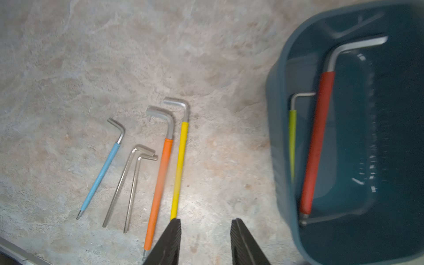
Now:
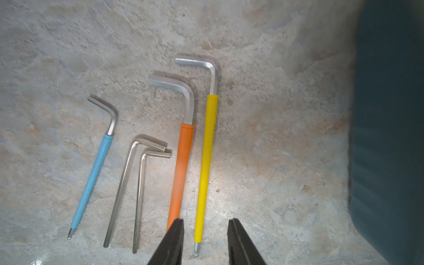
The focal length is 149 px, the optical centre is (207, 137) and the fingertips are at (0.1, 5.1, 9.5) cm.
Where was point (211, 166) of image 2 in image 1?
[184, 168]
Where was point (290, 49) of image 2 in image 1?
[231, 98]
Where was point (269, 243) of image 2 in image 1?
[225, 229]
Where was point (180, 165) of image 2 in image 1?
[163, 166]
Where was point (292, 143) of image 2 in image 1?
[236, 154]
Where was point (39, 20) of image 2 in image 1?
[85, 75]
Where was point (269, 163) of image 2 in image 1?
[222, 167]
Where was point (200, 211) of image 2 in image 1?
[175, 200]
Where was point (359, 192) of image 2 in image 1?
[279, 190]
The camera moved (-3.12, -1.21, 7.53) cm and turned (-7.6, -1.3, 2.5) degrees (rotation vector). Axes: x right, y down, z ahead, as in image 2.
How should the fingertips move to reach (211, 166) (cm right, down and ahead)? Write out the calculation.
Same point in image 1: (184, 168)
Lens distortion: small
Corrected for the turn = (184, 168) rotated by (7.6, 1.3, -2.5) degrees = (189, 149)
Disparity in x = 189 - 211 = -22 px
Pixels from centre = 189 - 207 = -18 px
Depth = (focal length · move right - pixels from centre · move ahead) / disparity = (149 · (-3.12) - (-18) · 7.53) / (-22) = (-464.88 - (-135.54)) / (-22) = -329.34 / (-22) = 15.0 cm
Right of the camera ≈ 0.5 cm
Down from the camera ≈ 2.7 cm
From the fingertips = (right, down, depth) - fingertips = (0.5, 2.7, 15.0) - (0.1, 5.1, 9.5) = (0.4, -2.4, 5.5) cm
Between the fingers? no
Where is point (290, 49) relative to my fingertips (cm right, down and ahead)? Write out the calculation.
Same point in image 1: (231, 98)
Lens distortion: small
Corrected for the turn = (231, 98) rotated by (7.6, 1.3, -2.5) degrees = (233, 75)
Disparity in x = 233 - 290 = -57 px
Pixels from centre = 233 - 207 = 26 px
Depth = (focal length · move right - pixels from centre · move ahead) / disparity = (149 · (-3.12) - 26 · 7.53) / (-57) = (-464.88 - 195.78) / (-57) = -660.66 / (-57) = 11.6 cm
Right of the camera ≈ 6.5 cm
Down from the camera ≈ -6.4 cm
From the fingertips = (right, down, depth) - fingertips = (6.5, -6.4, 11.6) - (0.1, 5.1, 9.5) = (6.4, -11.5, 2.1) cm
Between the fingers? no
